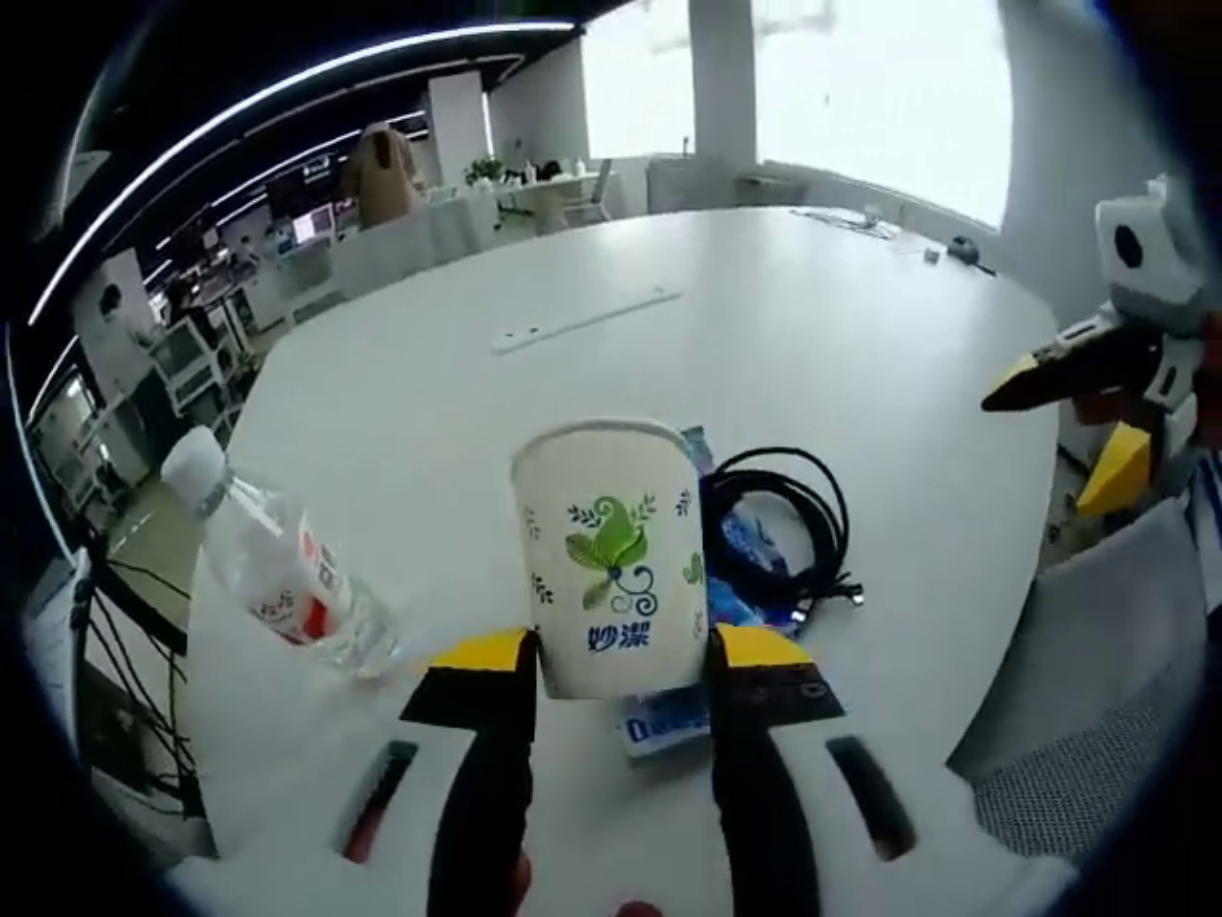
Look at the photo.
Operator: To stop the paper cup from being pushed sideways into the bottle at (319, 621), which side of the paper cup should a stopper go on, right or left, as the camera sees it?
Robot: Left.
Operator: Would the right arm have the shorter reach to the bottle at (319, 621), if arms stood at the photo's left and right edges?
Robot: No.
